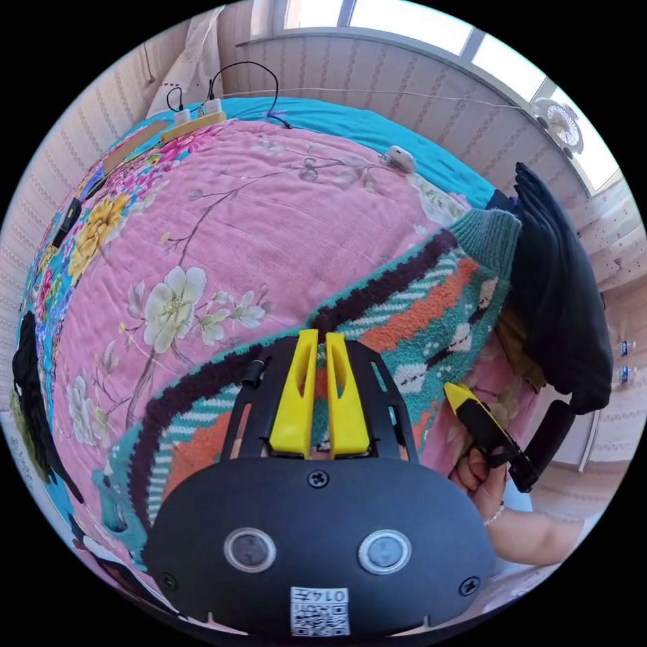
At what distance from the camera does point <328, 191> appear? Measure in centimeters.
~21.4 centimeters.
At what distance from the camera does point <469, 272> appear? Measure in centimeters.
~19.3 centimeters.
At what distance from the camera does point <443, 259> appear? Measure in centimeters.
~20.0 centimeters.
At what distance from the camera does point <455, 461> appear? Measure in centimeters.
~16.9 centimeters.
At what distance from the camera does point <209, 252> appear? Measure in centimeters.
~18.0 centimeters.
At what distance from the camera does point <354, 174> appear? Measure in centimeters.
~22.7 centimeters.
